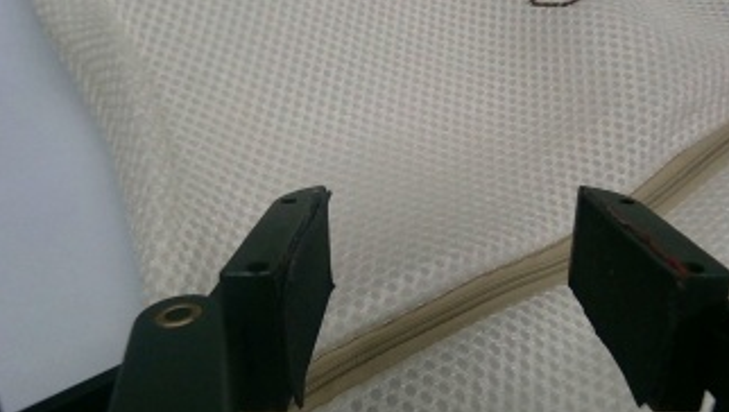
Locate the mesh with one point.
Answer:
(435,96)

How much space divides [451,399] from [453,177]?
0.073 metres

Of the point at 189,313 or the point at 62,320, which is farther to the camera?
the point at 62,320

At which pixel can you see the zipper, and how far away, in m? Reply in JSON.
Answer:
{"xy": [469, 290], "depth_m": 0.144}

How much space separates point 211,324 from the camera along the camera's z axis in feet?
0.219

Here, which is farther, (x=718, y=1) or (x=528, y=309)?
(x=718, y=1)

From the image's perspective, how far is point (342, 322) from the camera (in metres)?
0.124

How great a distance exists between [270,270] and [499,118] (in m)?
0.135

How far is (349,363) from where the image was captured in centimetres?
12.1

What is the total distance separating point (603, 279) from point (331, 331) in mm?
65

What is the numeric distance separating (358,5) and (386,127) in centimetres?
6.1

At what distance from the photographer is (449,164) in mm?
172

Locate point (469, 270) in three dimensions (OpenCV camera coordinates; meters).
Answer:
(0.032, 0.019, 0.146)

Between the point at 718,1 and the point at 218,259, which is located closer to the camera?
the point at 218,259

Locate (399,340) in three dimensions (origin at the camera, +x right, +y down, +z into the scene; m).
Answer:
(0.010, 0.037, 0.137)

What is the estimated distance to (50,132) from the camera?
180 millimetres

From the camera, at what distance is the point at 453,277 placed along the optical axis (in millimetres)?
145

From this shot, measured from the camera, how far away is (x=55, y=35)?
180mm

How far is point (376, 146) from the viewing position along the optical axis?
0.577 feet
